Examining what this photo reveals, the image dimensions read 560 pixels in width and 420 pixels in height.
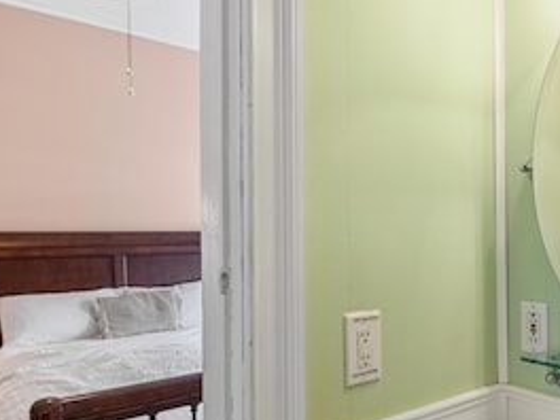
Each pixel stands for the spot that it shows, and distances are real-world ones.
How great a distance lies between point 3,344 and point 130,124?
1562 mm

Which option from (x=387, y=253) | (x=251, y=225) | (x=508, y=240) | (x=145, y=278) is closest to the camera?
(x=251, y=225)

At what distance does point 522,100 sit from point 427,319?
0.52m

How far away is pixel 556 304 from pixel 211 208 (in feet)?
2.37

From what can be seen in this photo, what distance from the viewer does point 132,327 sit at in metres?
3.51

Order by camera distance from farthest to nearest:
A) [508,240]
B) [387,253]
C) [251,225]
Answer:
[508,240]
[387,253]
[251,225]

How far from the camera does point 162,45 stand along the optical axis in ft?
13.9

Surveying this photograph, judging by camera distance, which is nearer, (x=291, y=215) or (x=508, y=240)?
(x=291, y=215)

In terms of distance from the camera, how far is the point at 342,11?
0.94 m

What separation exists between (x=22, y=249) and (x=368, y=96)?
3188mm

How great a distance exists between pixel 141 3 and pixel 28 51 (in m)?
0.74

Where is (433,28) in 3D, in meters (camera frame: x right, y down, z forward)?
(0.31, -0.35, 1.07)

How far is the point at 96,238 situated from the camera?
388 centimetres

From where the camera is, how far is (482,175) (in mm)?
1150

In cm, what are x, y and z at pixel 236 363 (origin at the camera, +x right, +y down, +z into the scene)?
(-5, 22, 83)

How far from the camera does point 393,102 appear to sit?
1.00 metres

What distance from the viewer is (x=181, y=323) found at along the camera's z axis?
363cm

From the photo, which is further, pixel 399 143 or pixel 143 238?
pixel 143 238

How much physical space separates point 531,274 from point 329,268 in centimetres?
50

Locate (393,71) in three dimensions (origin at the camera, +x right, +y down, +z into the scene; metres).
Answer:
(0.21, -0.25, 1.00)

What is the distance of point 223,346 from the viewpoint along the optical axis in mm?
853

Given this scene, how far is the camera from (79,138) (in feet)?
12.9

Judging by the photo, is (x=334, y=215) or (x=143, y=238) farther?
(x=143, y=238)
